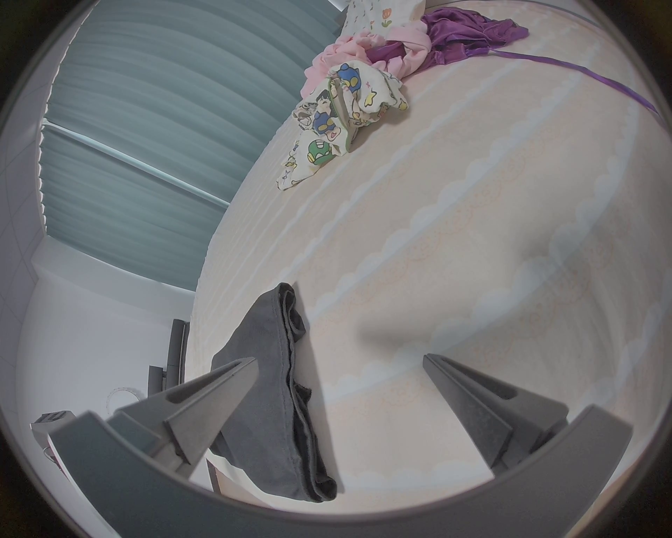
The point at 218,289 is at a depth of 0.53 metres.
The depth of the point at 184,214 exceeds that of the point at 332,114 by 1.21 metres.
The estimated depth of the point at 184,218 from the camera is 1.41 metres.
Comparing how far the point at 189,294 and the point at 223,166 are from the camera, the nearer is the point at 223,166.
